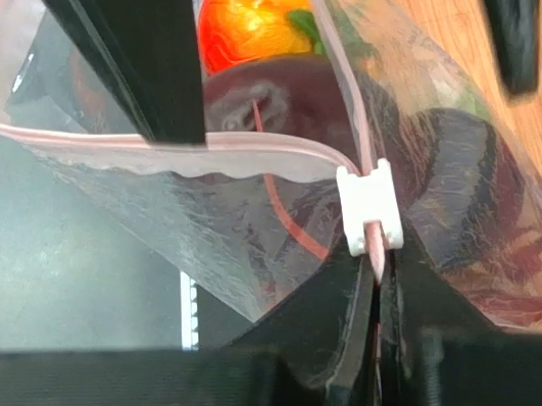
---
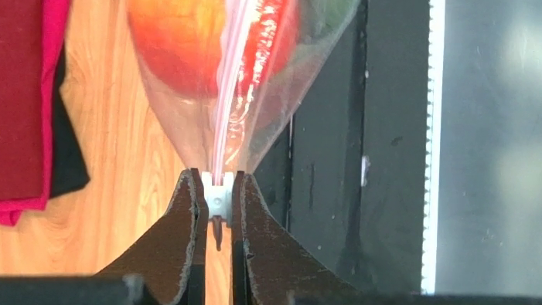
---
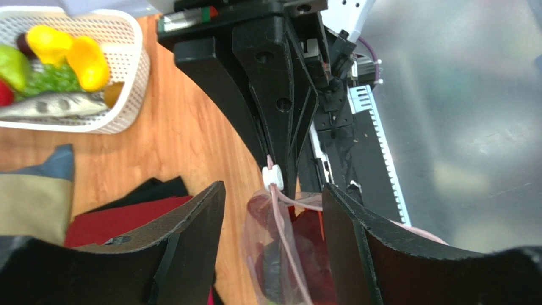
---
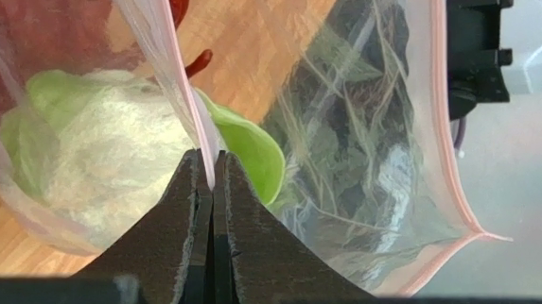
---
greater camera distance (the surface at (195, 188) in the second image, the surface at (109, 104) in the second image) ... the surface at (109, 104) in the second image
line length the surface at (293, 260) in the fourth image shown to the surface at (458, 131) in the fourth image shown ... 24 inches
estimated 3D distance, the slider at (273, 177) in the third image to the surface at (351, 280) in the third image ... 3 inches
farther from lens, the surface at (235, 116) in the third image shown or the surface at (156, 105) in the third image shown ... the surface at (156, 105) in the third image shown
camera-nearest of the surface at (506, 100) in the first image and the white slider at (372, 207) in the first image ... the white slider at (372, 207) in the first image
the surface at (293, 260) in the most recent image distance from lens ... 3 inches
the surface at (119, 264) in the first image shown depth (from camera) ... 21 inches
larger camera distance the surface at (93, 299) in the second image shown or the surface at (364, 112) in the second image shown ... the surface at (364, 112) in the second image shown
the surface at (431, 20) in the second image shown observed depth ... 18 inches
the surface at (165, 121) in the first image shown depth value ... 4 inches
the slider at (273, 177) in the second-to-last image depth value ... 7 inches
